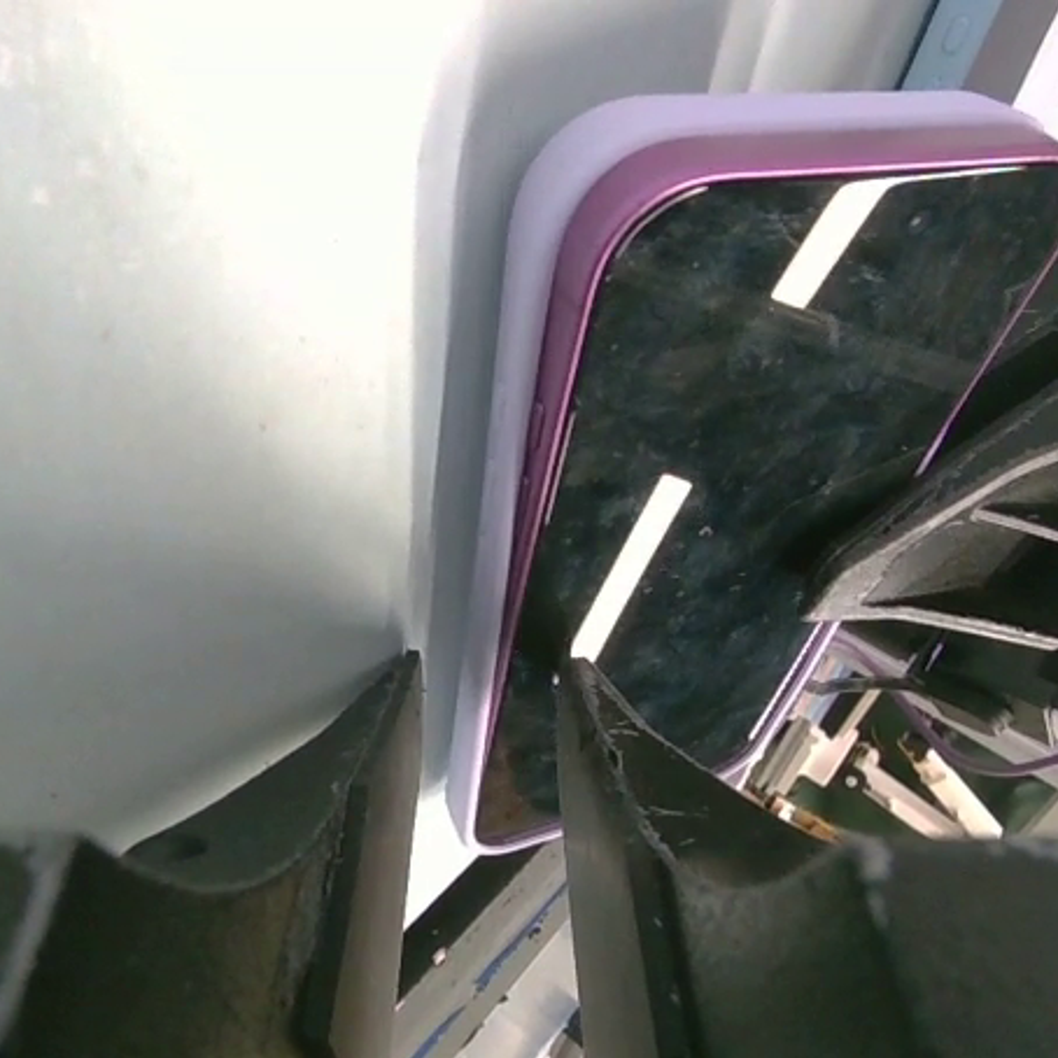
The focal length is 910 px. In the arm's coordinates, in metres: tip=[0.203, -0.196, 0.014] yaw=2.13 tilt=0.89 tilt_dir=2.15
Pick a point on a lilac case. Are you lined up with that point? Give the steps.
Lilac case: at (632, 157)
Going straight down, the gripper lands at: (464, 663)
Gap right in the picture ≈ 0.028 m
Gap up in the picture ≈ 0.075 m
Picture right, in the arm's axes = (cos(yaw), sin(yaw)) = (cos(2.13), sin(2.13)) = (-0.531, 0.848)
Picture up, in the arm's axes = (-sin(yaw), cos(yaw)) = (-0.848, -0.531)
Move = gap right × picture right + gap up × picture up = 0.028 × (-0.531, 0.848) + 0.075 × (-0.848, -0.531) = (-0.078, -0.016) m
Target = tip + move = (0.203, -0.196) + (-0.078, -0.016) = (0.125, -0.212) m
Distance to move = √((-0.078)² + (-0.016)²) = 0.080 m
Lined up (within 0.02 m)? 0.080 ≥ 0.02, so no
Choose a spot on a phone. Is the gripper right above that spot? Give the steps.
Phone: at (781, 285)
Going straight down, the gripper lands at: (464, 663)
Gap right in the picture ≈ 0.042 m
Gap up in the picture ≈ 0.058 m
Picture right, in the arm's axes = (cos(yaw), sin(yaw)) = (cos(2.13), sin(2.13)) = (-0.531, 0.848)
Picture up, in the arm's axes = (-sin(yaw), cos(yaw)) = (-0.848, -0.531)
Move = gap right × picture right + gap up × picture up = 0.042 × (-0.531, 0.848) + 0.058 × (-0.848, -0.531) = (-0.071, 0.005) m
Target = tip + move = (0.203, -0.196) + (-0.071, 0.005) = (0.132, -0.191) m
Distance to move = √((-0.071)² + 0.005²) = 0.071 m
Lined up (within 0.02 m)? 0.071 ≥ 0.02, so no
